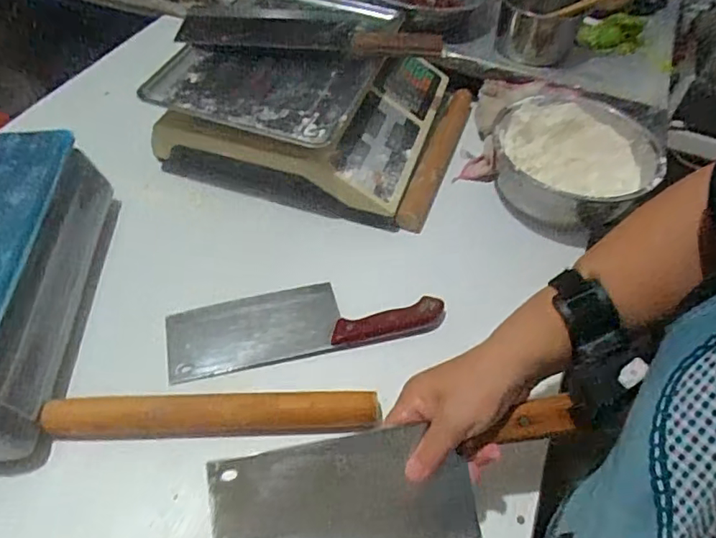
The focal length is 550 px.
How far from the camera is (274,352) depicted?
54.7 cm

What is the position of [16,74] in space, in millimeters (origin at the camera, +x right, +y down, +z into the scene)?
(-1166, -663, 1862)

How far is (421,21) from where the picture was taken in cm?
80.3

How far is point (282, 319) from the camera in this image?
1.875ft

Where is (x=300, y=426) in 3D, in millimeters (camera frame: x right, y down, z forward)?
(-52, 142, 493)

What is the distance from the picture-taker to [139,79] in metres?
0.841

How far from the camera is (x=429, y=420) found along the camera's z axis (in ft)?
1.298

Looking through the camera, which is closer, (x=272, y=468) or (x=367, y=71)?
(x=272, y=468)

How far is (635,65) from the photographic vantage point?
0.834 m

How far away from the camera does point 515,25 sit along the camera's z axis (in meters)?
0.777

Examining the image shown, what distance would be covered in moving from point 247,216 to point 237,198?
24 millimetres

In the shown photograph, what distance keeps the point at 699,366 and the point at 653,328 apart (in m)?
0.126

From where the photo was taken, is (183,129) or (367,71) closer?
(183,129)

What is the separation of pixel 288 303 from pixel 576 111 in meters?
0.481

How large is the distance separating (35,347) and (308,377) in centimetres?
24.8

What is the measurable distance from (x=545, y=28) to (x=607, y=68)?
12.3cm

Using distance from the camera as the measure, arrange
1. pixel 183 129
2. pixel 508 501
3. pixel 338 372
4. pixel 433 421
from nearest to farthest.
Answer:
pixel 433 421
pixel 508 501
pixel 338 372
pixel 183 129

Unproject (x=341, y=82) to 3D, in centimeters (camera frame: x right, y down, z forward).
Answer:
(-2.2, -23.8, 69.6)

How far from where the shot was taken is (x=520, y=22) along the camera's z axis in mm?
776

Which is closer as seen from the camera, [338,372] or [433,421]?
[433,421]

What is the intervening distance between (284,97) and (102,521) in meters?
0.484

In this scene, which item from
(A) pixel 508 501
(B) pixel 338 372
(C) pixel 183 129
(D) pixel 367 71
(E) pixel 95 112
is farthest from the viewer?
(E) pixel 95 112

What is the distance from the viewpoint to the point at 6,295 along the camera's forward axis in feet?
1.510
